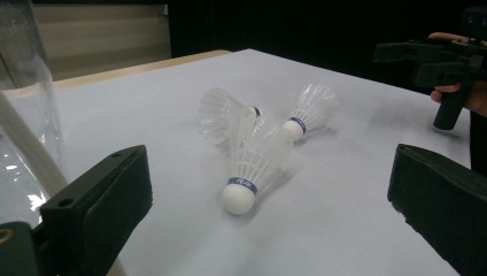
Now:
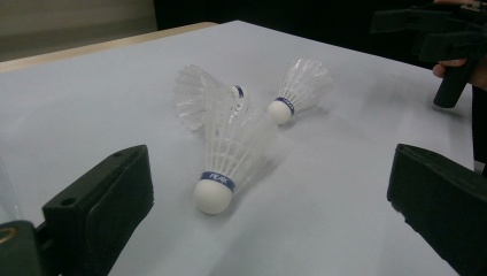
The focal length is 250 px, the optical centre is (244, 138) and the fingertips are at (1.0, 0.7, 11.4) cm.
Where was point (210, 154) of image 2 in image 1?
[236, 163]
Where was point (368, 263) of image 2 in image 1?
[376, 261]
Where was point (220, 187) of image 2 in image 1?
[245, 191]
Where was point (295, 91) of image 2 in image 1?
[307, 112]
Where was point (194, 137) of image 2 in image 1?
[217, 150]
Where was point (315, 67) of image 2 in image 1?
[324, 91]
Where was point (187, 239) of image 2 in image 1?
[216, 235]
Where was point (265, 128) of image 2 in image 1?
[283, 142]
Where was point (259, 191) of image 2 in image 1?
[276, 197]
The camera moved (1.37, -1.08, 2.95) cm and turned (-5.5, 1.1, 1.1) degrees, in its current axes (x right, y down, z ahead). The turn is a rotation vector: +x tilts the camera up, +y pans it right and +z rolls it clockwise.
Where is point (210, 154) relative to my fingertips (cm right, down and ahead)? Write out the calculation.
Match in image 1: (236, 163)
Lens distortion: small
Without the rotation = (236, 163) rotated by (5.5, -1.1, -1.1) degrees = (231, 139)
Parallax in x = 231 - 210 = 21 px
Pixels from centre = 231 - 244 = -13 px
Depth = (focal length * move right - pixels from centre * move ahead) / parallax = (250 * 1.37 - (-13) * 2.95) / 21 = (342.5 - (-38.35)) / 21 = 380.85 / 21 = 18.1 cm
Right of the camera = (x - centre x) * depth / focal length = (210 - 244) * 18.1 / 250 = -2.5 cm
Down from the camera = (y - centre y) * depth / focal length = (154 - 138) * 18.1 / 250 = 1.2 cm
From the fingertips = (right, down, depth) - fingertips = (-2.5, 1.2, 18.1) - (1.0, 0.7, 11.4) = (-3.5, 0.5, 6.7) cm
Between the fingers? no
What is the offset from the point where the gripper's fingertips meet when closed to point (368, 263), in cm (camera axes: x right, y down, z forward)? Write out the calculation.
Match in image 1: (376, 261)
Lens distortion: small
Without the rotation = (376, 261) rotated by (5.5, -1.1, -1.1) degrees = (367, 229)
Parallax in y = 229 - 263 = -34 px
Pixels from centre = 229 - 138 = 91 px
Depth = (focal length * move down - pixels from centre * move ahead) / parallax = (250 * (-1.08) - 91 * 2.95) / (-34) = (-270 - 268.45) / (-34) = -538.45 / (-34) = 15.8 cm
Right of the camera = (x - centre x) * depth / focal length = (368 - 244) * 15.8 / 250 = 7.8 cm
Down from the camera = (y - centre y) * depth / focal length = (263 - 138) * 15.8 / 250 = 7.9 cm
From the fingertips = (right, down, depth) - fingertips = (7.8, 7.9, 15.8) - (1.0, 0.7, 11.4) = (6.8, 7.2, 4.4) cm
Between the fingers? no
